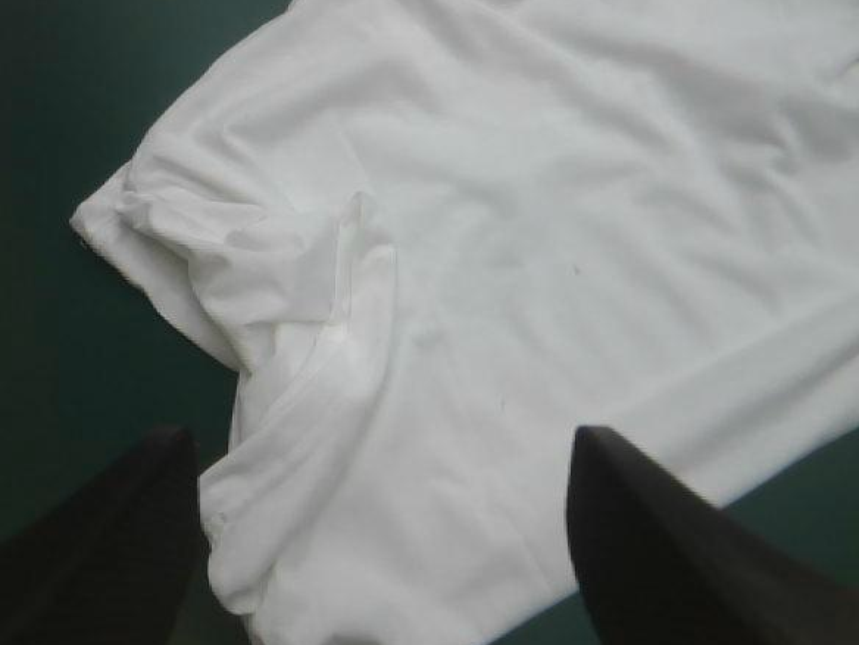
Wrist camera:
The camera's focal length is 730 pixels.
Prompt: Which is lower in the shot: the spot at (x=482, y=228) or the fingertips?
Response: the fingertips

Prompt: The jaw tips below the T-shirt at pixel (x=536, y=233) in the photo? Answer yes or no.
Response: yes

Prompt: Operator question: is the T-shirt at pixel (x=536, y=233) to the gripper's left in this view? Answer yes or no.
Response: no

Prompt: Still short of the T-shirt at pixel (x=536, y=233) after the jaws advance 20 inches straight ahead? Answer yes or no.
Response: no

